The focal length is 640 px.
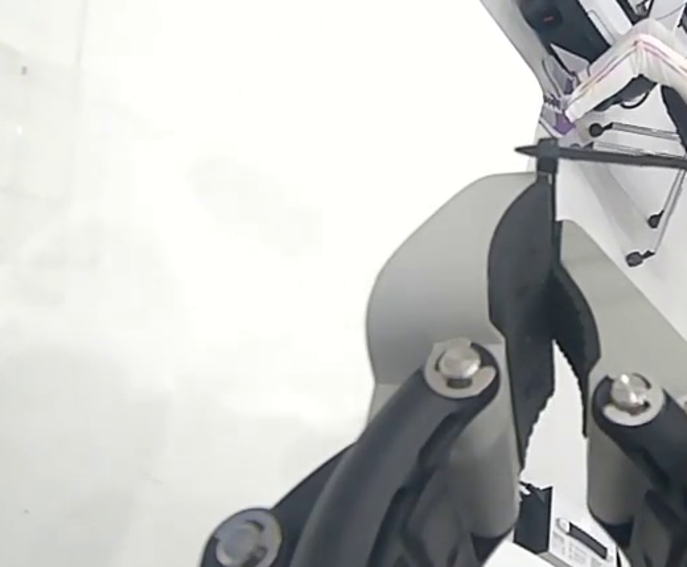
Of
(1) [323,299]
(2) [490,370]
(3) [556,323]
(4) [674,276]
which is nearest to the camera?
(2) [490,370]

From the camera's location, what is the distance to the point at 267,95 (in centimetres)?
36.7

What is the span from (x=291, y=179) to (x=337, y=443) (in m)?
0.139

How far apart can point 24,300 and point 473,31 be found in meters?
0.480

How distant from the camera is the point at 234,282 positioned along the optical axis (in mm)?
305

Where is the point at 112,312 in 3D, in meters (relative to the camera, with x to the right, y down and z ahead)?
(-0.082, 0.010, 0.267)

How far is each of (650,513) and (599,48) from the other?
2.635 meters

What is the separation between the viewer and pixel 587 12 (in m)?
2.280

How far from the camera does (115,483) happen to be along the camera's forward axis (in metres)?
0.244

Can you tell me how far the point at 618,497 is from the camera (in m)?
0.084

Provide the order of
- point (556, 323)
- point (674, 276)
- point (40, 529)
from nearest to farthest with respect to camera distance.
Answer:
point (556, 323), point (40, 529), point (674, 276)

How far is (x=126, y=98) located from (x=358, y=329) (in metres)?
0.150

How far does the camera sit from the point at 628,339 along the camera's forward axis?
9.1 cm

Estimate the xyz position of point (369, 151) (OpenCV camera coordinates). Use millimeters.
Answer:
(15, -83, 408)

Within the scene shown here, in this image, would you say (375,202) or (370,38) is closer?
(375,202)

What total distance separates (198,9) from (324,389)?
211 mm

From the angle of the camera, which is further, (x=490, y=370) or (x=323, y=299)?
(x=323, y=299)

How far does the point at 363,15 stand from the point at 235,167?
0.203m

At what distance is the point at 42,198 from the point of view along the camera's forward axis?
0.878 feet

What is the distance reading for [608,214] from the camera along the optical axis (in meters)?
2.471

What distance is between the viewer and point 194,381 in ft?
0.903

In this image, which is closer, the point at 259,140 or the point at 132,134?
the point at 132,134

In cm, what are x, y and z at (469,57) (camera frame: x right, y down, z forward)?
(10.9, -20.7, 56.0)
